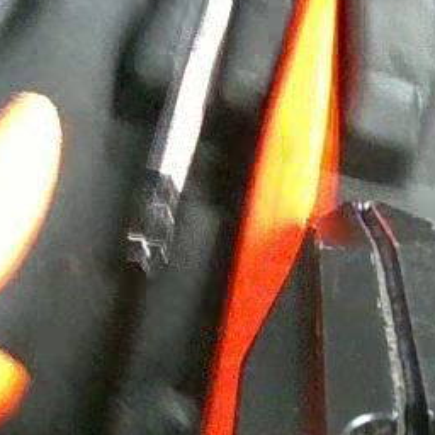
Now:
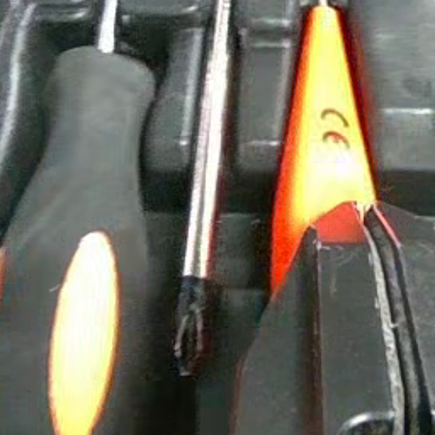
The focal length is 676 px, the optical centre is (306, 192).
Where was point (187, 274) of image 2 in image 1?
moved
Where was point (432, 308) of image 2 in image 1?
on the gripper
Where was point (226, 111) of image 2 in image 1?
moved
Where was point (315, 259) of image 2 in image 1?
on the gripper
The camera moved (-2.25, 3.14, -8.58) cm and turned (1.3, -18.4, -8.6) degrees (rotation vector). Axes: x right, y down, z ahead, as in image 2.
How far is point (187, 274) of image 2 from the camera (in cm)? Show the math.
Match in image 1: it moved, so can't triangulate
Depth by eye ≈ 10.4 cm
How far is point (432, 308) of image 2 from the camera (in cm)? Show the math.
Match in image 1: it moves with the camera, so can't triangulate
Depth by eye ≈ 6.8 cm
